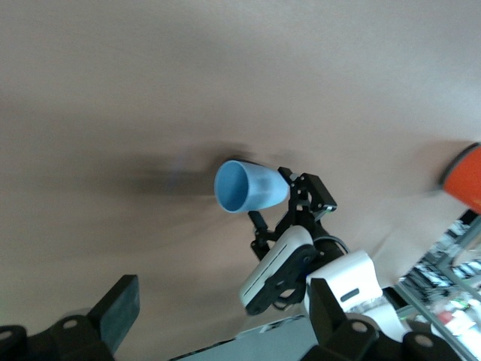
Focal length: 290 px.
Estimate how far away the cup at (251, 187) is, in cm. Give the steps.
Actual size ≈ 6.7 cm
Edges: (251, 163), (251, 210)
Size in pixels = 210 − 163 = 47 px
Depth = focal length × actual size ÷ size in pixels = 290 × 6.7 ÷ 47 = 41.3 cm
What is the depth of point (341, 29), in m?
0.415
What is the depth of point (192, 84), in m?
0.358
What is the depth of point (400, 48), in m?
0.495
